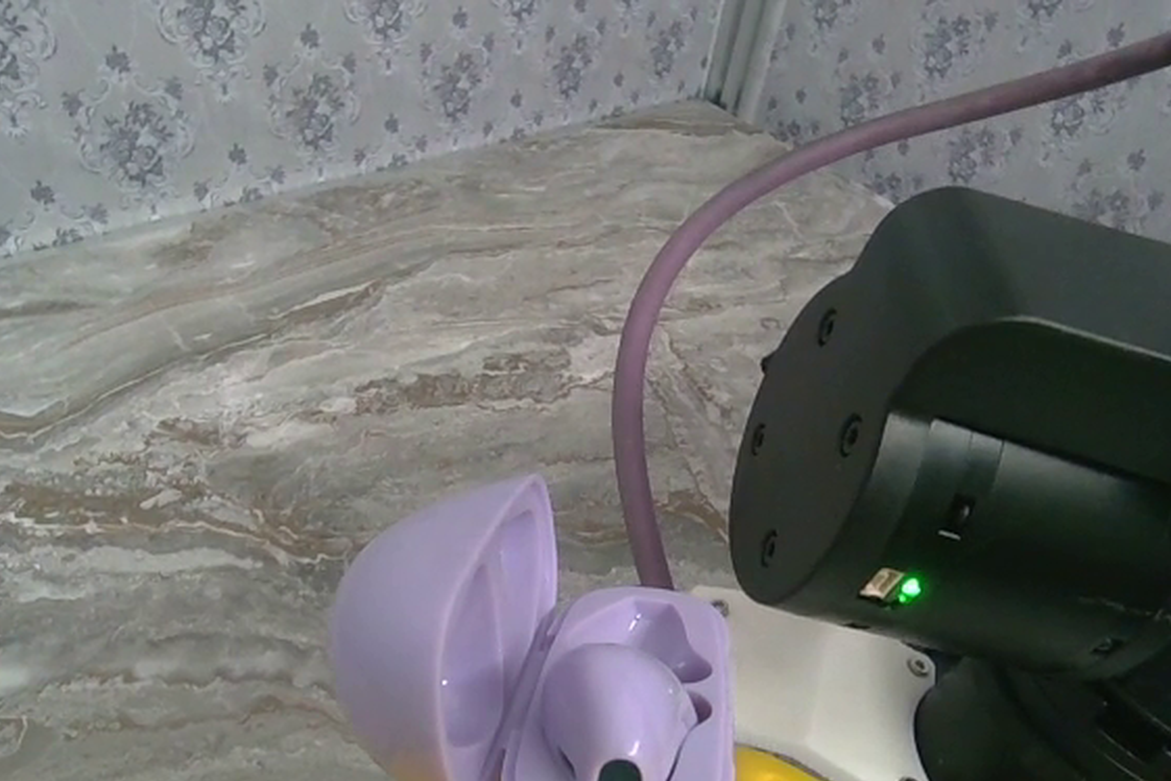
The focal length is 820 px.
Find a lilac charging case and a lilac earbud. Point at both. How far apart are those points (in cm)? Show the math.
Lilac charging case: pixel (449, 637), depth ≈ 6.5 cm
Lilac earbud: pixel (616, 711), depth ≈ 6.7 cm
Gap across the image ≈ 1.5 cm
Depth gap = 6.7 - 6.5 = 0.2 cm
Distance = sqrt(gap across the image^2 + depth gap^2) = sqrt(1.5^2 + 0.2^2) = 1.5 cm
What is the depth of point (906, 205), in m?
0.123
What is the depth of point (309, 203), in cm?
53.0
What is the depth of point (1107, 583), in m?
0.120
